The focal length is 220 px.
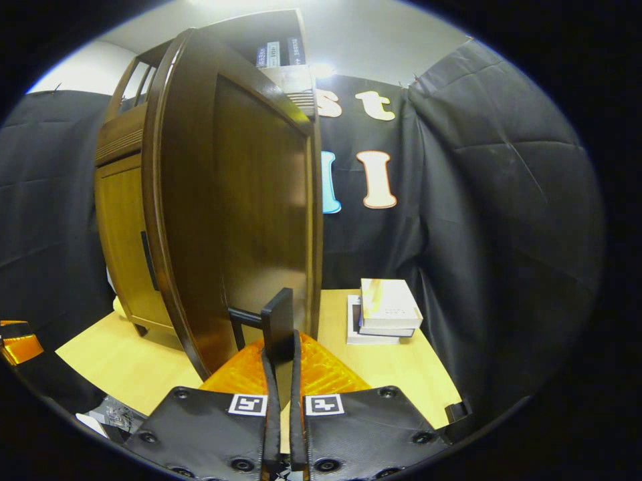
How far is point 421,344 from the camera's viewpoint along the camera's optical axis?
0.519m

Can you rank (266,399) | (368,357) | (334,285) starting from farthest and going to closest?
(334,285)
(368,357)
(266,399)

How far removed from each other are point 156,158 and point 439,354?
1.152 m

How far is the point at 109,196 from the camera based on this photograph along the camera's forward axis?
303 mm

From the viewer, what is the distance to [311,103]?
29.1cm

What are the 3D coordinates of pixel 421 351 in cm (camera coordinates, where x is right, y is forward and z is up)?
(30.5, 48.9, -34.8)

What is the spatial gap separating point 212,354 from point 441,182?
102.9cm

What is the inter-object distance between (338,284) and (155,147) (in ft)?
3.487

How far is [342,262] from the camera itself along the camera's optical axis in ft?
3.451

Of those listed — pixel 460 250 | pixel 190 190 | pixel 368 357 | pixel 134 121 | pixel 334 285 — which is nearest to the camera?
pixel 190 190

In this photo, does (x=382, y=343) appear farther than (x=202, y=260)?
Yes

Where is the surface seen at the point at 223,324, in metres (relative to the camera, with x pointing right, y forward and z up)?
(-0.065, 0.127, -0.067)

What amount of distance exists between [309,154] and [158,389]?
2.150ft

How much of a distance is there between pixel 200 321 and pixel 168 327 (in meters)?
0.464

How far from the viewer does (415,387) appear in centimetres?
35.5

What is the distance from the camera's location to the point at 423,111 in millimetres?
821

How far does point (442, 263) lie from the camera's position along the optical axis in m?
0.857

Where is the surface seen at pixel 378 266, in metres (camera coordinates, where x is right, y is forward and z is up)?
(0.306, 1.088, -0.153)

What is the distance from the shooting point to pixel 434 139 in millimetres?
816

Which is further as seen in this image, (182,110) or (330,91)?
(330,91)

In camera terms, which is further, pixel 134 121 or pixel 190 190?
pixel 134 121

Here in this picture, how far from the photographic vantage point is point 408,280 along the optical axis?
1.091 meters

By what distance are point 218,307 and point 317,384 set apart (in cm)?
8.6
